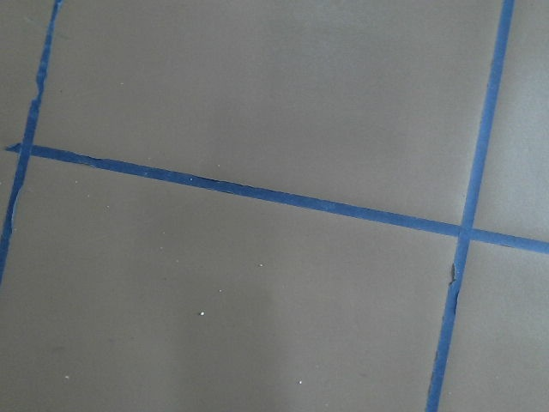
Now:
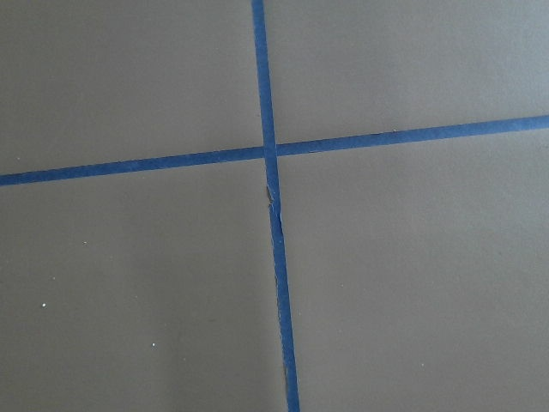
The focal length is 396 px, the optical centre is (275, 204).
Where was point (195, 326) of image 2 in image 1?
[345, 376]
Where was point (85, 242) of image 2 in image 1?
[261, 265]
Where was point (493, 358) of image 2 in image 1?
out of view
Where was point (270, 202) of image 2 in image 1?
[452, 280]
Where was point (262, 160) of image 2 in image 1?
[456, 238]
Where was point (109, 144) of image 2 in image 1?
[312, 179]
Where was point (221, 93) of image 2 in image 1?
[434, 165]
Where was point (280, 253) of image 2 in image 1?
[447, 331]
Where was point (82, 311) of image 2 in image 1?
[239, 330]
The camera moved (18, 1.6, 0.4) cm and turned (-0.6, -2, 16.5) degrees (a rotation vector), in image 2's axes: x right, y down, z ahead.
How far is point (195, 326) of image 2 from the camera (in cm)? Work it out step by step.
Same point in image 1: (345, 376)
Lens distortion: small
With the camera's turn undone = (345, 376) rotated by (0.6, 2, -16.5) degrees = (405, 344)
Shift in x = 405 - 195 = 210 px
Pixels from centre = 405 - 275 = 130 px
Depth = (focal length * move right - pixels from centre * move ahead) / shift = (396 * 18 - 130 * 0.4) / 210 = (7128 - 52) / 210 = 7076 / 210 = 33.7 cm
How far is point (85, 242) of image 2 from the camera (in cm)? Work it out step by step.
Same point in image 1: (261, 265)
Lens distortion: small
With the camera's turn undone = (261, 265) rotated by (0.6, 2, -16.5) degrees = (292, 260)
Shift in x = 292 - 85 = 207 px
Pixels from centre = 292 - 275 = 17 px
Depth = (focal length * move right - pixels from centre * move ahead) / shift = (396 * 18 - 17 * 0.4) / 207 = (7128 - 6.8) / 207 = 7121.2 / 207 = 34.4 cm
